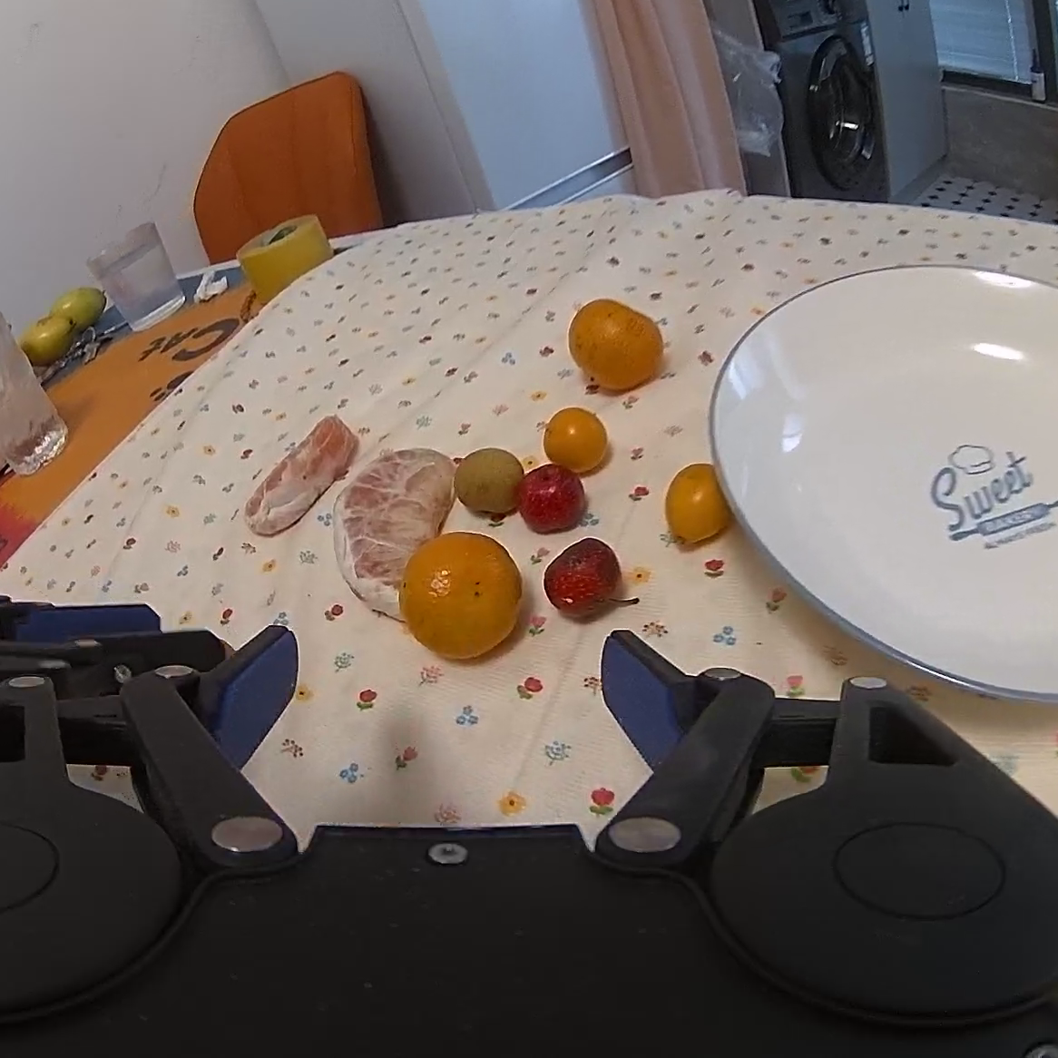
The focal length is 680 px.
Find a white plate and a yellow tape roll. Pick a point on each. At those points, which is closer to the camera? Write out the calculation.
White plate: pixel (935, 445), depth ≈ 20.6 cm
Yellow tape roll: pixel (289, 249), depth ≈ 54.8 cm
Comparison: 20.6 < 54.8
Answer: white plate
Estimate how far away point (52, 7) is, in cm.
91.0
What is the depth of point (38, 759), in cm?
6.2
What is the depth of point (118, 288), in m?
0.658
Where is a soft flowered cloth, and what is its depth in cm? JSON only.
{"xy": [430, 335], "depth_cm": 41.0}
